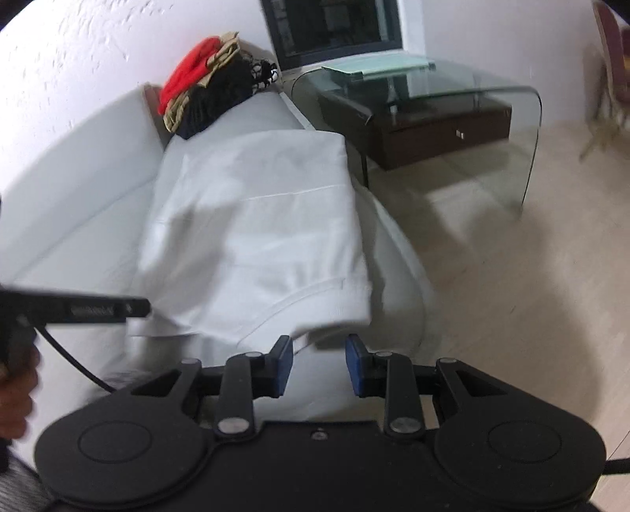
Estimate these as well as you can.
deeper object, point (x=406, y=121) vs point (x=343, y=114) ... point (x=343, y=114)
line length point (x=527, y=184) to point (x=406, y=121) (meters) ... 0.498
depth reading for point (x=527, y=184) (meters) ... 0.676
